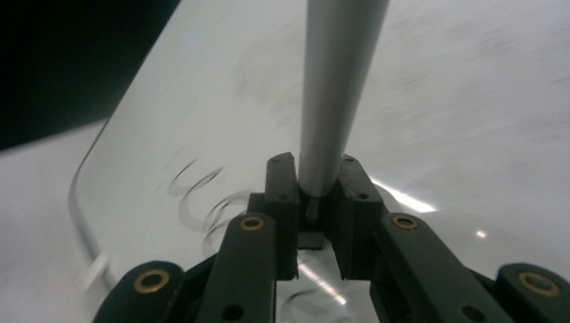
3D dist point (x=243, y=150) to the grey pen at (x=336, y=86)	108 millimeters
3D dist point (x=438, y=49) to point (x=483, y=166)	52 millimeters
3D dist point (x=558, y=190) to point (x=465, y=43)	61 millimeters
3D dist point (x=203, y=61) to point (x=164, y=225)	116 millimeters
